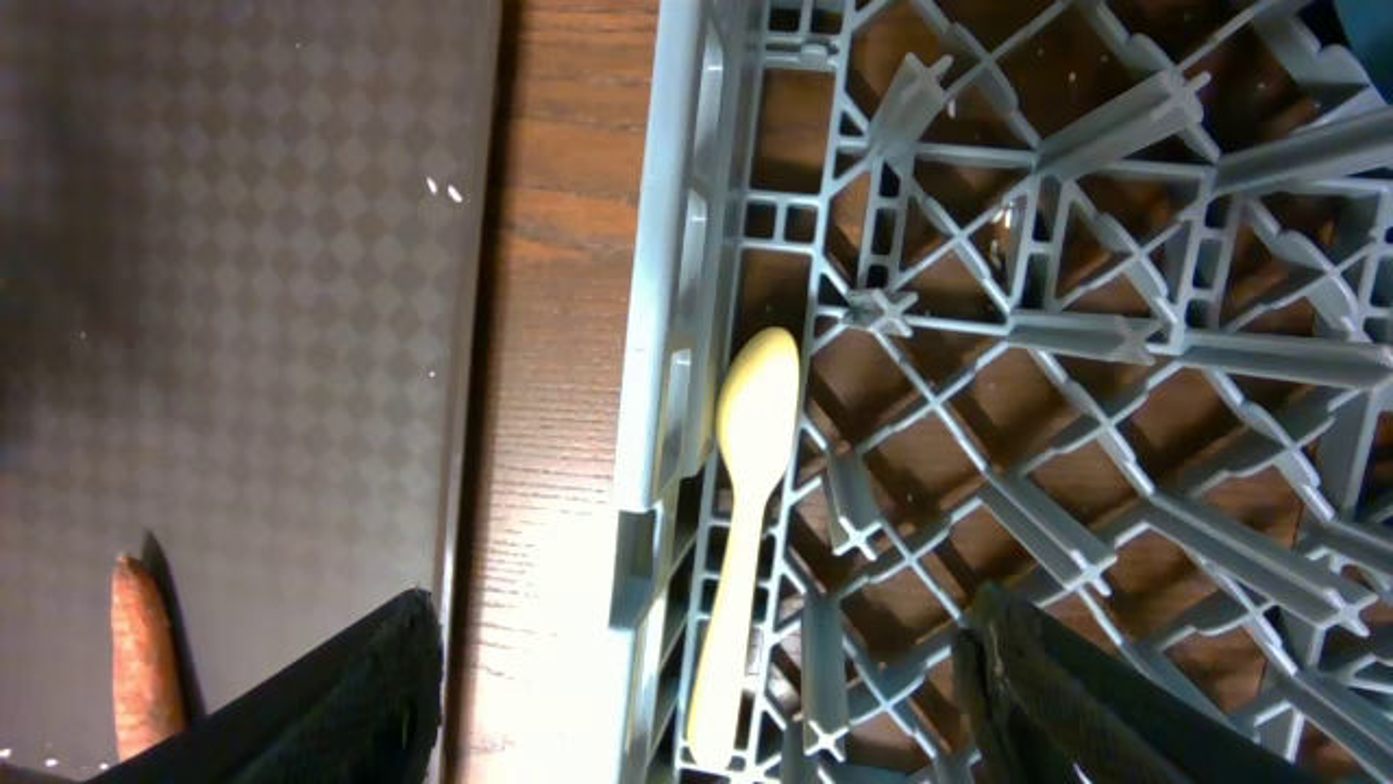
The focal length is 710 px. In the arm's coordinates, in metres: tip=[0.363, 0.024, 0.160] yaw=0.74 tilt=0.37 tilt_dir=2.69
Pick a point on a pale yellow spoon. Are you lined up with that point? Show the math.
Pale yellow spoon: at (756, 412)
Where the gripper would land: (750, 465)
Gap right in the image: about 0.001 m
Gap up in the image: about 0.016 m
Image right, in the arm's axes = (cos(yaw), sin(yaw)) = (cos(0.74), sin(0.74)) = (0.738, 0.674)
Image up, in the arm's axes = (-sin(yaw), cos(yaw)) = (-0.674, 0.738)
Move = gap right * image right + gap up * image up = 0.001 * (0.738, 0.674) + 0.016 * (-0.674, 0.738) = (-0.010, 0.012) m
New position = tip + move = (0.363, 0.024) + (-0.010, 0.012) = (0.353, 0.036) m
Length of the move = sqrt((-0.010)^2 + 0.012^2) = 0.016 m
Lined up (within 0.02 m)? 0.016 < 0.02, so yes
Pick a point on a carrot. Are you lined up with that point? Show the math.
Carrot: at (142, 645)
Where the gripper would land: (750, 465)
Gap right in the image: about -0.255 m
Gap up in the image: about -0.091 m
Image right, in the arm's axes = (cos(yaw), sin(yaw)) = (cos(0.74), sin(0.74)) = (0.738, 0.674)
Image up, in the arm's axes = (-sin(yaw), cos(yaw)) = (-0.674, 0.738)
Move = gap right * image right + gap up * image up = -0.255 * (0.738, 0.674) + (-0.091) * (-0.674, 0.738) = (-0.127, -0.239) m
New position = tip + move = (0.363, 0.024) + (-0.127, -0.239) = (0.236, -0.215) m
Length of the move = sqrt((-0.127)^2 + (-0.239)^2) = 0.271 m
Lined up (within 0.02 m)? 0.271 >= 0.02, so no
